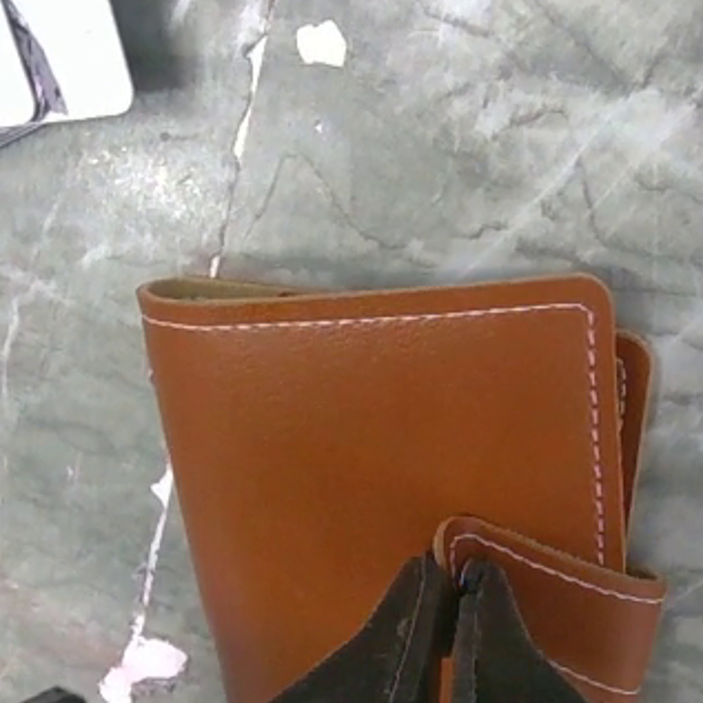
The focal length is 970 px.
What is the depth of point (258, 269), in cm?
15.1
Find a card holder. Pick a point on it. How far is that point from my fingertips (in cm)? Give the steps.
Where the fingertips would meet: pixel (454, 580), depth ≈ 14.9 cm
Card holder: pixel (400, 420), depth ≈ 13.8 cm
Forward = object depth − fingertip depth = 13.8 − 14.9 = -1.1 cm
Right of the fingertips ≈ -0.7 cm
Down from the fingertips ≈ -2.4 cm
Total distance = √(forward² + right² + down²) = √((-1.1)² + (-0.7)² + (-2.4)²) = 2.7 cm
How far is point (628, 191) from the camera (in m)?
0.13
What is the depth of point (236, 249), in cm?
15.0
